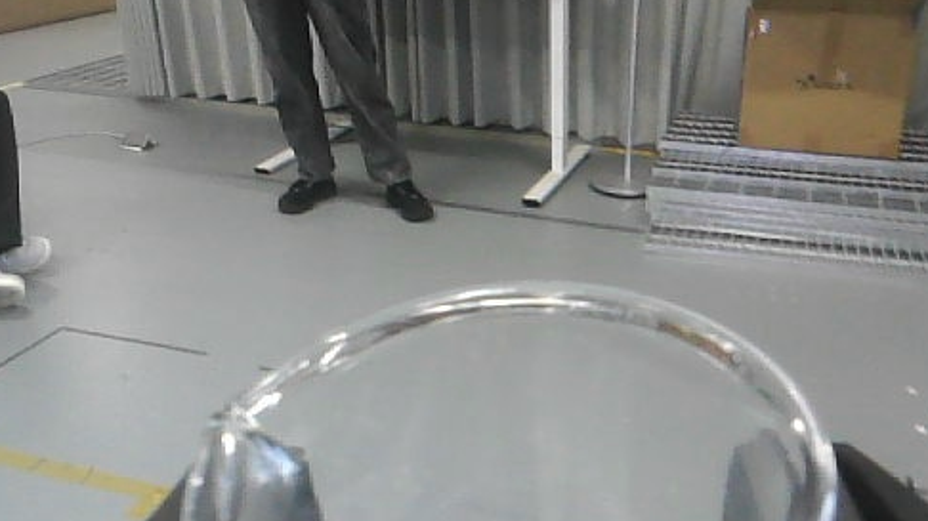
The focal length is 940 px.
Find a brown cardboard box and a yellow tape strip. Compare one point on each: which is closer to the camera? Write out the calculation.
Brown cardboard box: at (829, 50), depth ≈ 282.3 cm
Yellow tape strip: at (121, 485), depth ≈ 175.6 cm
Compare the depths: 175.6 < 282.3
Closer to the camera: yellow tape strip
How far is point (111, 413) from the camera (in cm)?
198.5
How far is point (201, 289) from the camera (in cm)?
254.0
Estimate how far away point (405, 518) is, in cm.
11.8
